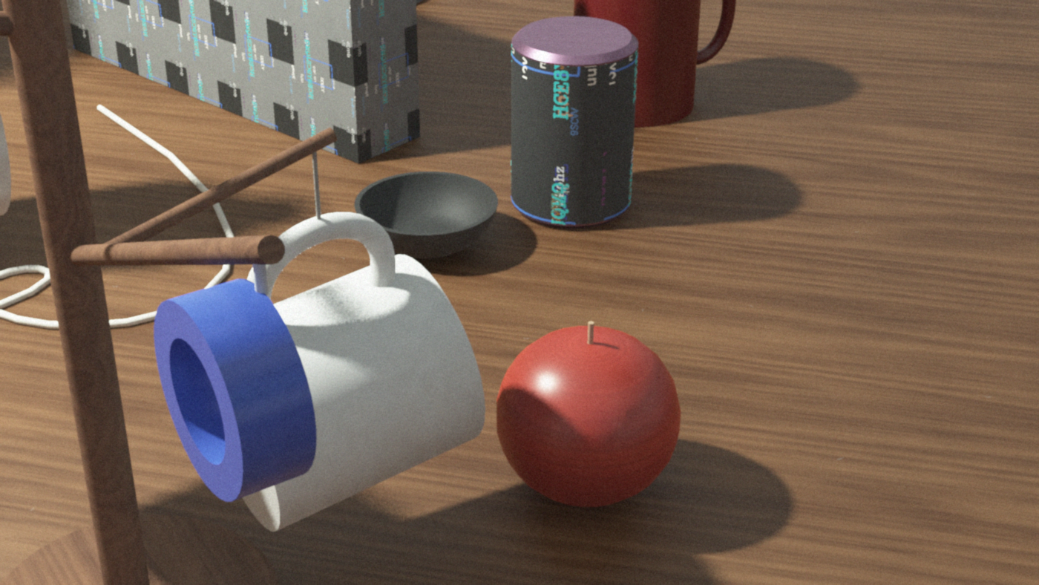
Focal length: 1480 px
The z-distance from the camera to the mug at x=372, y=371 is 0.559 m.
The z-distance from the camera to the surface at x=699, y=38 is 1.178 m.
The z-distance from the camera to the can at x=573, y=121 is 0.852 m.
